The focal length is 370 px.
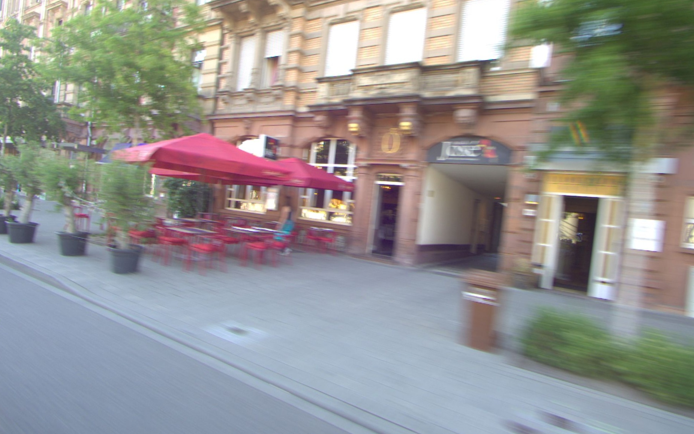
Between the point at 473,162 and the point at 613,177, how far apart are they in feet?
10.6

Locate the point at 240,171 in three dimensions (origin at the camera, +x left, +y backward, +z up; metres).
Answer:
(2.20, -7.64, 0.89)

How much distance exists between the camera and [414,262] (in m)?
11.1

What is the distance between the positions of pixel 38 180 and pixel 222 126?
28.2 feet

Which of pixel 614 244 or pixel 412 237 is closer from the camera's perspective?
pixel 614 244

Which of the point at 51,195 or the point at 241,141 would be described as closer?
the point at 51,195

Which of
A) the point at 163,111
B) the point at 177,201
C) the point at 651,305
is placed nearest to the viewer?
the point at 651,305

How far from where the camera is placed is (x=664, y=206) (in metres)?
8.11

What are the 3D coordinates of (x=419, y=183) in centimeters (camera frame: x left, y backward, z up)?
(-215, -1097, 93)

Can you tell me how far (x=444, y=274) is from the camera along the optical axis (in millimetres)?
10174

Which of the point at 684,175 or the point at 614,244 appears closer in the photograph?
the point at 684,175

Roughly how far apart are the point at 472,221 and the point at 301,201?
31.2ft

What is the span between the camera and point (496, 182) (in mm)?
13230

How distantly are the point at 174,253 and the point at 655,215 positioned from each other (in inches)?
434

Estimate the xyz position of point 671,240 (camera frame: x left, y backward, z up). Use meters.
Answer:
(-7.10, -8.10, -0.49)

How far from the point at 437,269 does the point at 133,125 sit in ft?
33.2

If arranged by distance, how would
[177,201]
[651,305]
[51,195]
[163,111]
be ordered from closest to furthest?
[51,195] → [651,305] → [163,111] → [177,201]

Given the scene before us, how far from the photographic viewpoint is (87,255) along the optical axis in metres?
7.53

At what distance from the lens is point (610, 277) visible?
8853 millimetres

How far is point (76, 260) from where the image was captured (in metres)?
6.95

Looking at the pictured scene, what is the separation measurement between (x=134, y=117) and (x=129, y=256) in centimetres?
580

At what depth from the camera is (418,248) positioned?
11454mm

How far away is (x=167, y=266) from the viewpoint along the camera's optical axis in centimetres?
732
